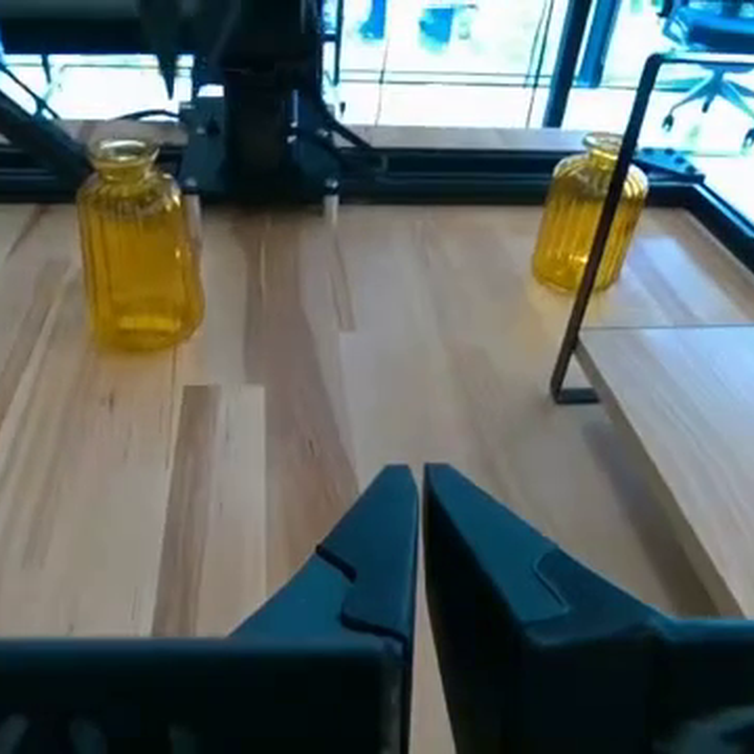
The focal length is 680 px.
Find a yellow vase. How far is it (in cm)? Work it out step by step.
Location: (139, 252)
Edge pixels: (122, 140), (152, 347)
Span in pixels = sqrt((152 - 122)^2 + (347 - 140)^2) = 209 px
Physical span ≈ 11.3 cm
Depth = focal length * physical span / span in pixels = 680 * 11.3 / 209 = 36.8 cm
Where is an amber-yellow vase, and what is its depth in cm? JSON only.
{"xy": [581, 176], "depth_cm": 43.5}
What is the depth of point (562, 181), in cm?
44.3
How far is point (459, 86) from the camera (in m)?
3.38
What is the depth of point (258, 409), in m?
0.36
